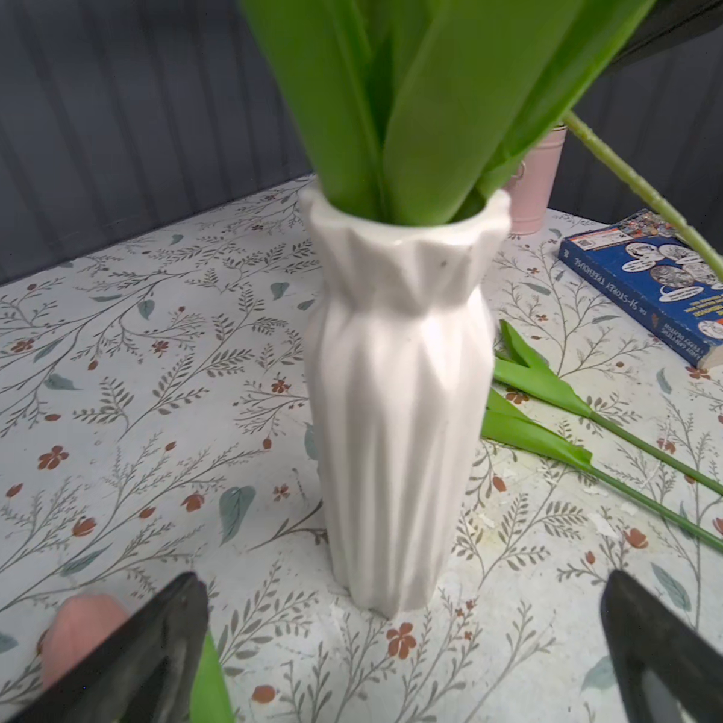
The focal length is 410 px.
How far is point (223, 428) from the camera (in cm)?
27.4
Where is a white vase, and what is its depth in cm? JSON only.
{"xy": [397, 407], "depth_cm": 10.6}
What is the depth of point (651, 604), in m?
0.080
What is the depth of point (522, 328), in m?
0.373
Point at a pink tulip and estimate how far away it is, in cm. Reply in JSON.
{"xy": [82, 631], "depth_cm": 16.2}
